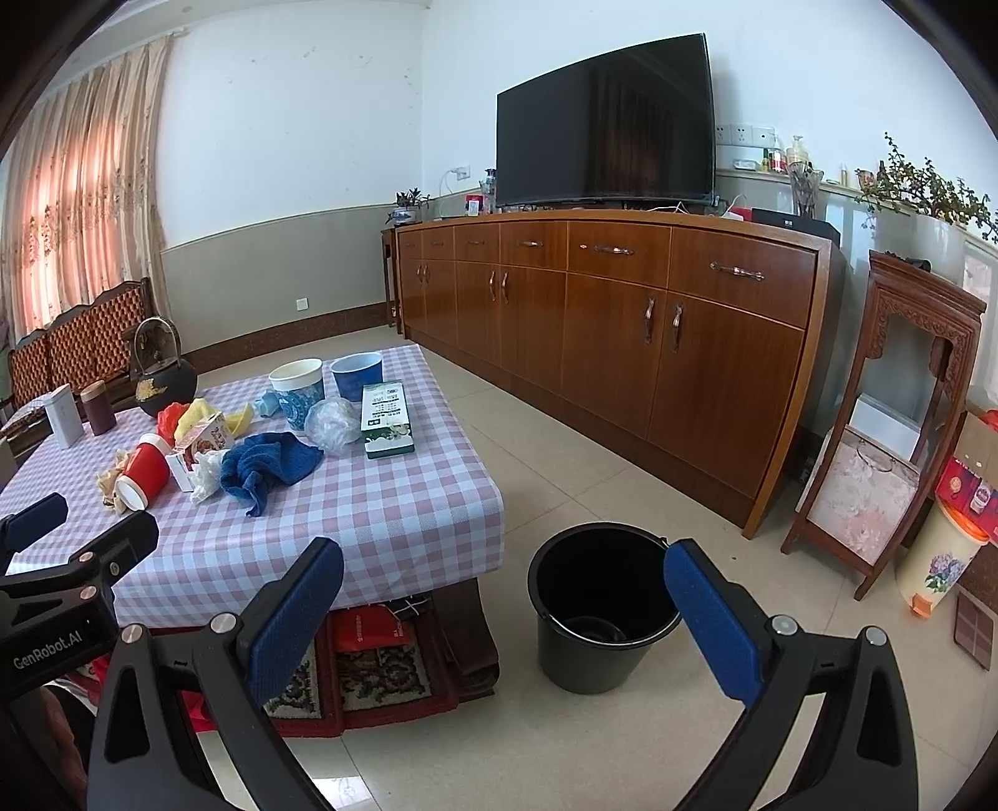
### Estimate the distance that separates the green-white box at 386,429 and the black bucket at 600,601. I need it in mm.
534 mm

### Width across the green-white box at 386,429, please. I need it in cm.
5 cm

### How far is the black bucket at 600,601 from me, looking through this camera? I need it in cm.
67 cm

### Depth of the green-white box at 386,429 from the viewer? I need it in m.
0.39 m

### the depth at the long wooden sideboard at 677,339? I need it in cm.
91 cm

